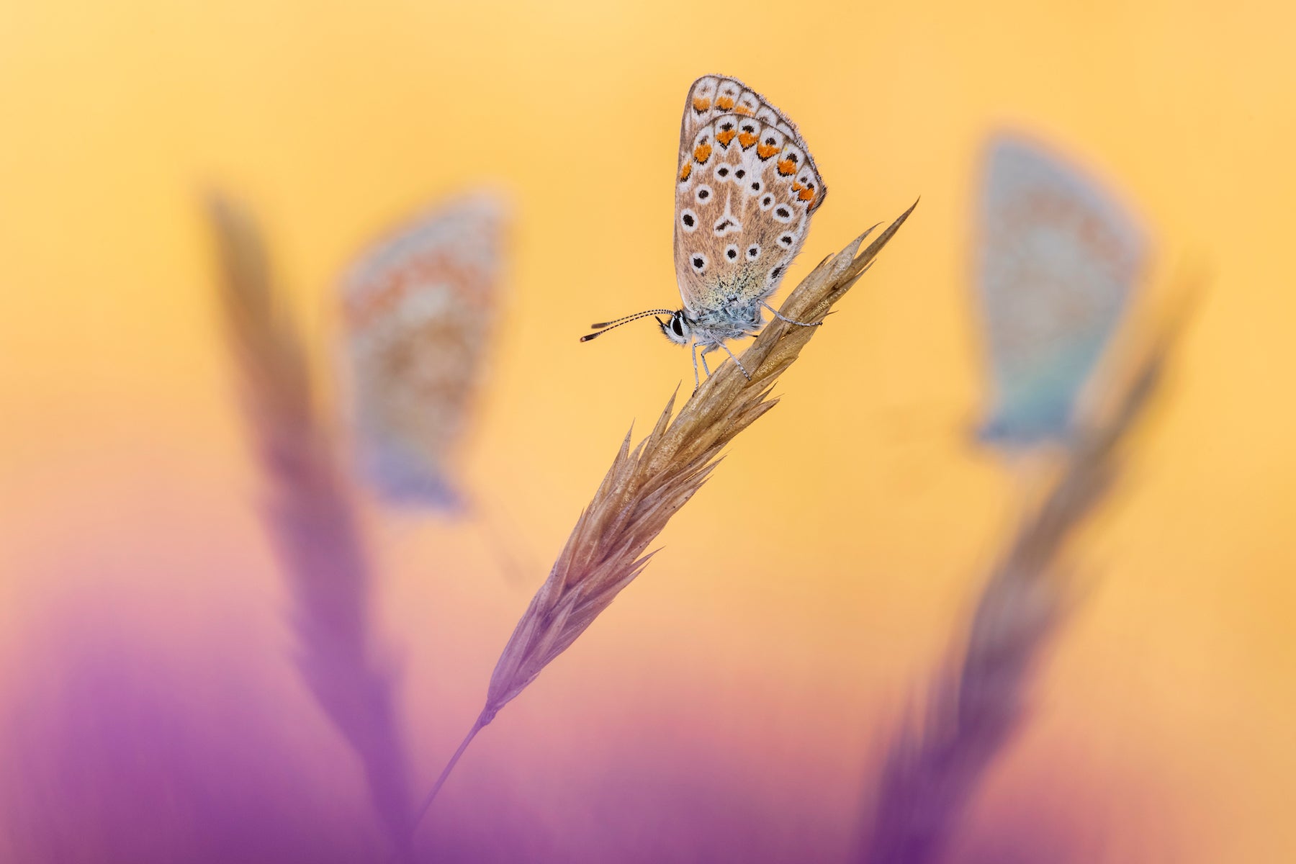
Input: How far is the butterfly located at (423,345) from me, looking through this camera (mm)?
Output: 48mm
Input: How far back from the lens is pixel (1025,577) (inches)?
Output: 1.6in
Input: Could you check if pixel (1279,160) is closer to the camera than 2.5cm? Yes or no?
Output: No
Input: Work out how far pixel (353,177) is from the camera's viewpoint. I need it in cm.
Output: 5.0cm
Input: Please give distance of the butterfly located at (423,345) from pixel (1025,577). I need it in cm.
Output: 3.5cm
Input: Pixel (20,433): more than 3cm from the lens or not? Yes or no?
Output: Yes
